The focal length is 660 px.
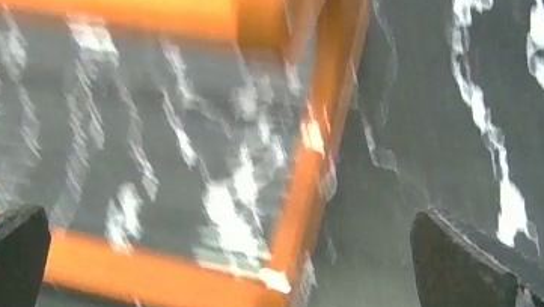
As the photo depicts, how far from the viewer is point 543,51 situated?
1.112ft

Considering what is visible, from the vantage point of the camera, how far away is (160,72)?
0.349 m

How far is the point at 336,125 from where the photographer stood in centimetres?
29.5

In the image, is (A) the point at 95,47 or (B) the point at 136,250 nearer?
(B) the point at 136,250

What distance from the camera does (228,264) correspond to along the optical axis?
296mm

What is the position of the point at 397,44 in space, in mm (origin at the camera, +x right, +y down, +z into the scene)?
(66, -58, 349)

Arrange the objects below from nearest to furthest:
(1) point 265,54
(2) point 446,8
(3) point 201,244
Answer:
(1) point 265,54 < (3) point 201,244 < (2) point 446,8

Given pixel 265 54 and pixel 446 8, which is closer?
pixel 265 54

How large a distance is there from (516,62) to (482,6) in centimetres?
3.9

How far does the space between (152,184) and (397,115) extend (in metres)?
0.126

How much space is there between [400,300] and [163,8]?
179 mm

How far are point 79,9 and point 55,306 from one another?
173mm

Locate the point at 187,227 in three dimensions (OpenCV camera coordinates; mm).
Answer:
(-40, 35, 306)

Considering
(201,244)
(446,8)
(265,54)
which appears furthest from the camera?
(446,8)

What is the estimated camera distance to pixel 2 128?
13.46 inches

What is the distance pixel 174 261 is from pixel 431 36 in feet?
0.596

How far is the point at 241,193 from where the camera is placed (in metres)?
0.312

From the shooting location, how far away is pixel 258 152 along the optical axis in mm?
322

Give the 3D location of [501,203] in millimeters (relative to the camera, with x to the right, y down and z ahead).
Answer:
(105, 23, 302)

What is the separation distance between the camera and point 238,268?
0.967 ft

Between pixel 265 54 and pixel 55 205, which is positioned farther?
pixel 55 205

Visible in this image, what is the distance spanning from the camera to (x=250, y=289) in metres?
0.266

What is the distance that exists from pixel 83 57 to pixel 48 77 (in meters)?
0.022
